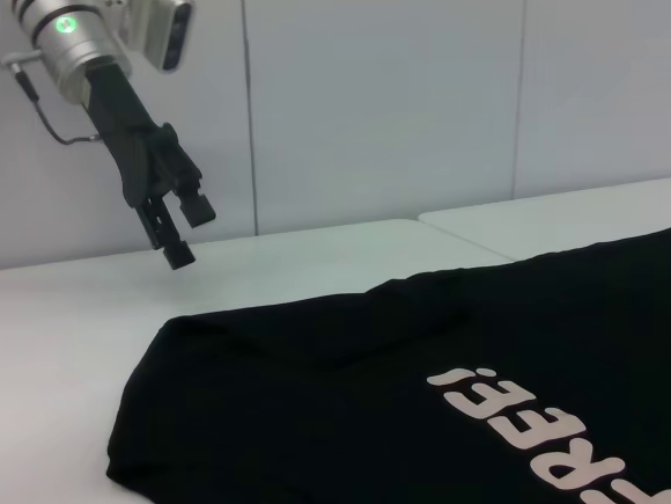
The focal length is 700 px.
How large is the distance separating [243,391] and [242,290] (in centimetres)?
21.4

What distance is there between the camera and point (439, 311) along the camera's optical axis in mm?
588

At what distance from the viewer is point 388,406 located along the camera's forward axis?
445 millimetres

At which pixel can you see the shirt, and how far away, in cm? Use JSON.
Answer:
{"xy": [427, 394], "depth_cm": 46.0}

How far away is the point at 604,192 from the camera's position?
103.2 centimetres

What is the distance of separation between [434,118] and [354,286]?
34.3 cm

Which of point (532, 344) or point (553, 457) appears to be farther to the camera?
point (532, 344)

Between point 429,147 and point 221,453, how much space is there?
621 mm

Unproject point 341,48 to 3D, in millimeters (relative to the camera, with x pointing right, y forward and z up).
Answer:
(8, 840, 244)

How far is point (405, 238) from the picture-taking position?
82.7cm

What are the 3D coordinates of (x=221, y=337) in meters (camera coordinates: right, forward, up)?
(-0.085, 0.527, -0.064)

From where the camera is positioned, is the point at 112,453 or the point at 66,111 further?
the point at 66,111

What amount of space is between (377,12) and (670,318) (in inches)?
19.19

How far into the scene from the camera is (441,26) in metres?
0.882

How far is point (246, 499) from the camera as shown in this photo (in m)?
0.355

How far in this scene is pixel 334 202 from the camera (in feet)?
2.928

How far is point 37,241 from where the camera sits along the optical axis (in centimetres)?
75.6

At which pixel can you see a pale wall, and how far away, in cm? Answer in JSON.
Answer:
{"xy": [381, 93], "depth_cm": 87.7}

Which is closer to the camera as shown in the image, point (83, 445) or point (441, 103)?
point (83, 445)
